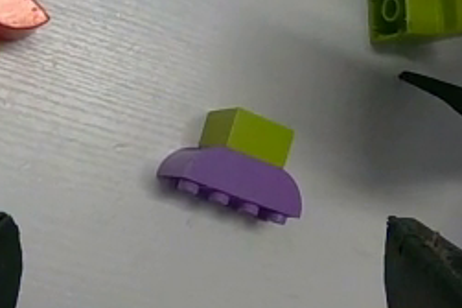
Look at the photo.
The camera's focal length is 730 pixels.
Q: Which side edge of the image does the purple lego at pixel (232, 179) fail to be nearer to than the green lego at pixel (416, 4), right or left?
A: Right
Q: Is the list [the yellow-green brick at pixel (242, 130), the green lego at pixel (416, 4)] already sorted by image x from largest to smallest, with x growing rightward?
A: No
